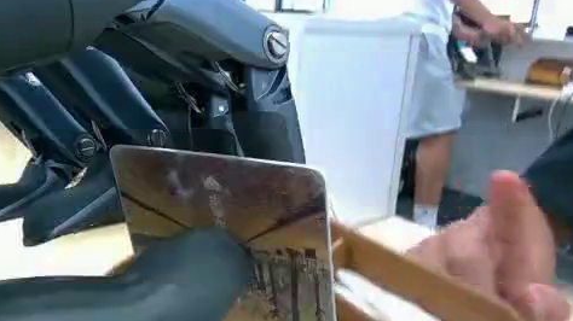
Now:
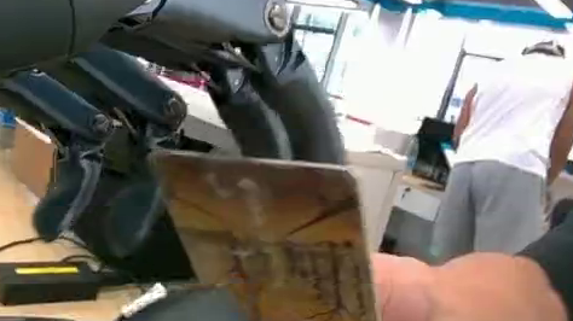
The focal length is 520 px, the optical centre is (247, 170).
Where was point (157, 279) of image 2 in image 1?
hidden
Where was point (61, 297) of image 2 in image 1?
[111, 221]
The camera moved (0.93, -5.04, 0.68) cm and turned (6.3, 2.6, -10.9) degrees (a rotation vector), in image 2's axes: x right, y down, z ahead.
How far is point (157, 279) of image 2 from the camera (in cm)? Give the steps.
Same point in image 1: hidden, so can't triangulate
Depth ~ 66.1 cm
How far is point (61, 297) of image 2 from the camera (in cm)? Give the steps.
Same point in image 1: (111, 221)
Lens distortion: small
Without the rotation = (111, 221) rotated by (-6.3, -2.6, 10.9) degrees = (70, 250)
Shift in y = 250 - 297 = -47 px
Pixels from centre = 250 - 170 = 80 px
Depth = (focal length * move down - pixels from centre * move ahead) / shift = (520 * (-5.04) - 80 * 0.68) / (-47) = (-2620.8 - 54.4) / (-47) = -2675.2 / (-47) = 56.9 cm
